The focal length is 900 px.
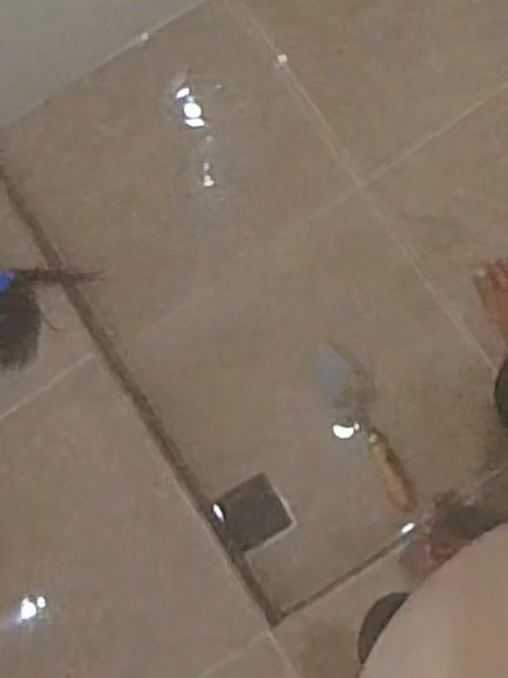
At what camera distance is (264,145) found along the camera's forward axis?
5.100 ft

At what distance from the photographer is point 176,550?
1519 mm

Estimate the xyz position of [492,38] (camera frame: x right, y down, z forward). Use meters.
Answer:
(0.414, -0.523, 1.513)

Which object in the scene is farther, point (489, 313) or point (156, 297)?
point (156, 297)

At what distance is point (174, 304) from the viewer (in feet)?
5.327

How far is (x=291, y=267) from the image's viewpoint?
1.584 meters

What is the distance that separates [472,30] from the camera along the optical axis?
151.2 cm

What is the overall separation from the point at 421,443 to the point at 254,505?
0.296 meters

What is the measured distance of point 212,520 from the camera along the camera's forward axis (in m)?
1.542

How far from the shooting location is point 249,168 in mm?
1571

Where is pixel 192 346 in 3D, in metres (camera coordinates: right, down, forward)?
(-0.109, 0.011, 1.630)

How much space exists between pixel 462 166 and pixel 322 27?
34.2 centimetres

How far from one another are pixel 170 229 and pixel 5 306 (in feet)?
1.027

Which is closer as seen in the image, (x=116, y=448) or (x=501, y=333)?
(x=501, y=333)

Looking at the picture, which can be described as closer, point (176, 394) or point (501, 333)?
point (501, 333)

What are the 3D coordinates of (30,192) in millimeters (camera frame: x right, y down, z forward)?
(-386, -256, 1570)

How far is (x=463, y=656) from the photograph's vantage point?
36.9 cm

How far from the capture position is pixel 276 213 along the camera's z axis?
5.167ft

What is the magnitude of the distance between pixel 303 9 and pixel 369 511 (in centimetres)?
85.1

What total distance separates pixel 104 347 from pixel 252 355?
0.840 feet

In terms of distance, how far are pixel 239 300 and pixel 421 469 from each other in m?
0.427
